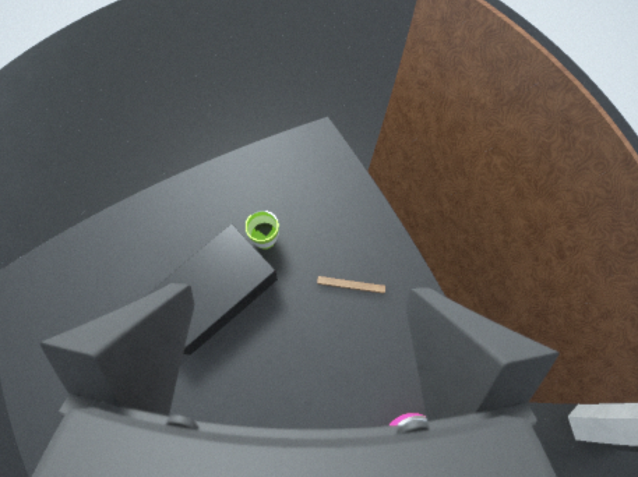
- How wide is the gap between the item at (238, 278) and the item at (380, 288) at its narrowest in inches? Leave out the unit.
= 2.4
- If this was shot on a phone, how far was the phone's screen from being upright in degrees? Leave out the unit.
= 67
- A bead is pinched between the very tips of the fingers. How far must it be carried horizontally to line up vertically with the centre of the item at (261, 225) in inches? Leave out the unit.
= 7.4
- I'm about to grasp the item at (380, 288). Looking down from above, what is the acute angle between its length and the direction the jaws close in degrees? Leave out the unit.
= 8
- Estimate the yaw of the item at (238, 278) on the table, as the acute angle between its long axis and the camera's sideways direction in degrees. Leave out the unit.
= 44
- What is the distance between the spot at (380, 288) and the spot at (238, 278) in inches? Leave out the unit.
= 8.6
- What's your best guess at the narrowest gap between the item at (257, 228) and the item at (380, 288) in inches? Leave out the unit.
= 3.4
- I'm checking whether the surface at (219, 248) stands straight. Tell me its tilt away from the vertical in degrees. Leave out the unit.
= 90
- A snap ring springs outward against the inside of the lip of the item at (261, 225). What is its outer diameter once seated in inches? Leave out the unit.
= 1.8
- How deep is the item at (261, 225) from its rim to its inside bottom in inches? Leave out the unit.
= 1.8
